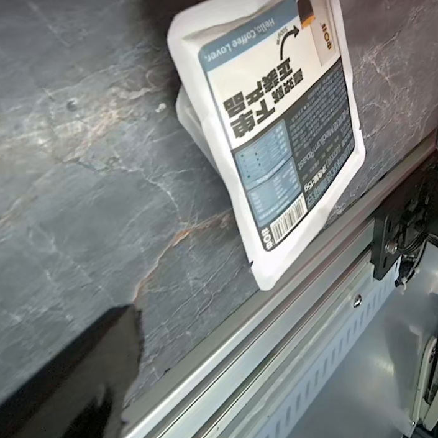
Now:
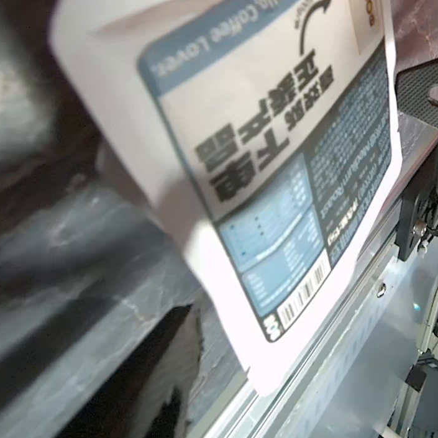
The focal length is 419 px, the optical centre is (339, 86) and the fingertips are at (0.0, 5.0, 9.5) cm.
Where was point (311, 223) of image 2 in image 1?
[291, 169]
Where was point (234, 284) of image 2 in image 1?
[243, 196]
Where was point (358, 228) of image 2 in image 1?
[327, 189]
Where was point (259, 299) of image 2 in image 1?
[258, 213]
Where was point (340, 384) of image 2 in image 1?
[325, 386]
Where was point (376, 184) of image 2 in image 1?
[341, 161]
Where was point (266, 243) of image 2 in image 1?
[262, 172]
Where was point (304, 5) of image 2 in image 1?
[282, 32]
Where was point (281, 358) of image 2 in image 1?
[276, 266]
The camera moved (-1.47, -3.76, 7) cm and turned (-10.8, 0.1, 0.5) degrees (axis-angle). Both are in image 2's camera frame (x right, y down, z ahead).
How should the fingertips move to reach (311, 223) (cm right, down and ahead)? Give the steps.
Match in image 1: (291, 169)
Lens distortion: small
Without the rotation = (291, 169) rotated by (10.8, -0.1, -0.5) degrees = (292, 89)
Shift in y = 89 - 223 = -134 px
Pixels from centre = 89 - 86 = 3 px
Depth = (focal length · move down - pixels from centre · move ahead) / shift = (419 · (-3.76) - 3 · 7) / (-134) = (-1575.44 - 21) / (-134) = -1596.44 / (-134) = 11.9 cm
Right of the camera ≈ -0.8 cm
Down from the camera ≈ 3.6 cm
From the fingertips = (right, down, depth) - fingertips = (-0.8, 3.6, 11.9) - (0.0, 5.0, 9.5) = (-0.8, -1.4, 2.4) cm
Would the fingertips close on that exact spot? no
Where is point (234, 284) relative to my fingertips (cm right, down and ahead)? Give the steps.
Match in image 1: (243, 196)
Lens distortion: small
Without the rotation = (243, 196) rotated by (10.8, -0.1, -0.5) degrees = (246, 115)
Shift in y = 115 - 284 = -169 px
Pixels from centre = 115 - 86 = 29 px
Depth = (focal length · move down - pixels from centre · move ahead) / shift = (419 · (-3.76) - 29 · 7) / (-169) = (-1575.44 - 203) / (-169) = -1778.44 / (-169) = 10.5 cm
Right of the camera ≈ -2.6 cm
Down from the camera ≈ 4.7 cm
From the fingertips = (right, down, depth) - fingertips = (-2.6, 4.7, 10.5) - (0.0, 5.0, 9.5) = (-2.6, -0.3, 1.0) cm
Would the fingertips close on that exact spot? maybe
